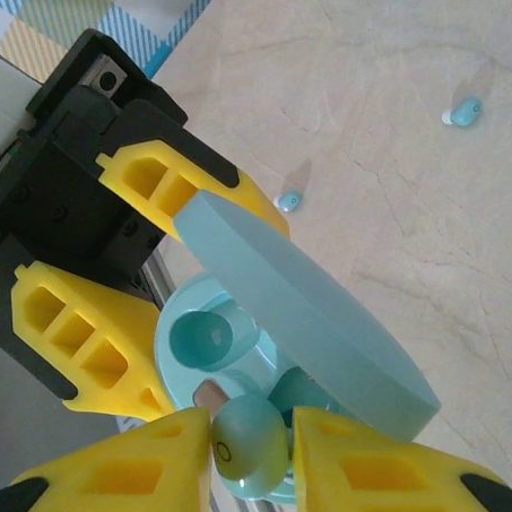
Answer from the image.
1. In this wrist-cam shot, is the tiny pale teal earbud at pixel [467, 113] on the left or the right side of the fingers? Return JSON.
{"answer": "right"}
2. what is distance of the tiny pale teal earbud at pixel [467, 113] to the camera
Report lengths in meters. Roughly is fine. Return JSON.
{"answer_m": 0.33}
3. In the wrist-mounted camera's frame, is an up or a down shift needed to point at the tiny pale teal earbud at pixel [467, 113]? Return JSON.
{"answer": "up"}
